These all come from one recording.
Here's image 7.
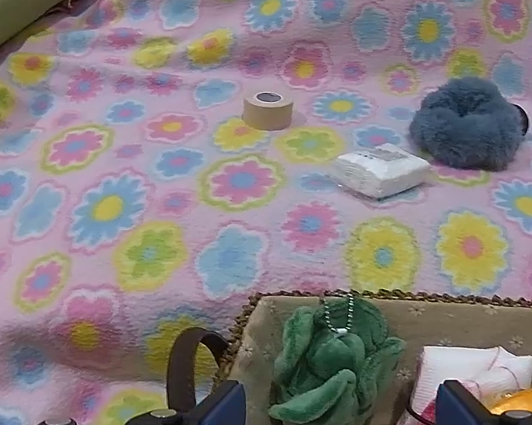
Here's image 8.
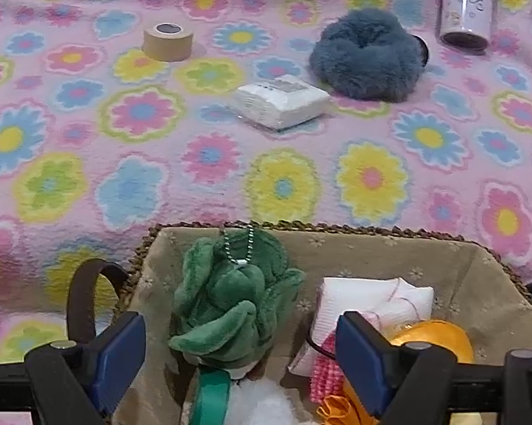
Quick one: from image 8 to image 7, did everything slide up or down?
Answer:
Down.
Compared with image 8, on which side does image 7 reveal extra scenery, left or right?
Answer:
Left.
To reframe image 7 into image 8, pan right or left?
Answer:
Right.
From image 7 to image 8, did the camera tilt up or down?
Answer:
Down.
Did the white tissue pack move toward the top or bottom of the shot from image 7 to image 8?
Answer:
Top.
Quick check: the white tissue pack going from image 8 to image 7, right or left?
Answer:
Right.
